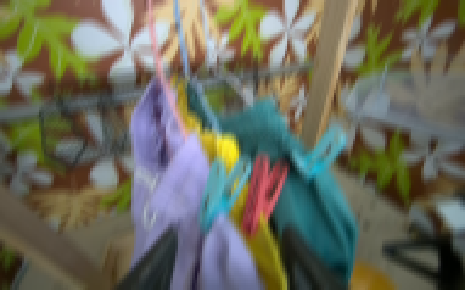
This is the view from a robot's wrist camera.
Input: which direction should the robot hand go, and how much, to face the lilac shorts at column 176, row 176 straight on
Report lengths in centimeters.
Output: Left 4.0 cm, up 1.6 cm.
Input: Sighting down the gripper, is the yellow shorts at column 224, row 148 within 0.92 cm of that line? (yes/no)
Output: No.
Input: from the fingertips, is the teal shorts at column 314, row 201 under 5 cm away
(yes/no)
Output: No.
